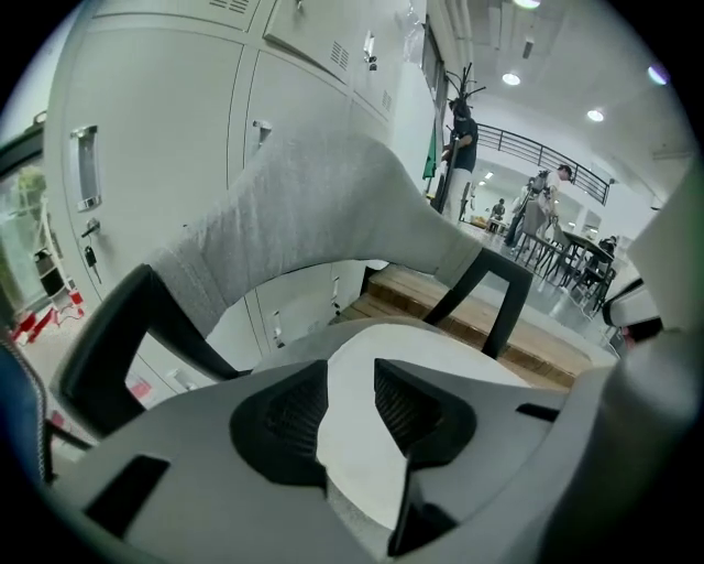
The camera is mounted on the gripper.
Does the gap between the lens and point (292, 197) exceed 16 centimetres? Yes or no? yes
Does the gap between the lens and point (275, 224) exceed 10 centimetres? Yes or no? yes
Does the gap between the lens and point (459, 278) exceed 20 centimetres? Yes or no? yes
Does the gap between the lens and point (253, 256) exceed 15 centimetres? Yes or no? yes
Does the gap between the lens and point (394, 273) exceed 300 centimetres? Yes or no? no
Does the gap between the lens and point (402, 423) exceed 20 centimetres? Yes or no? no
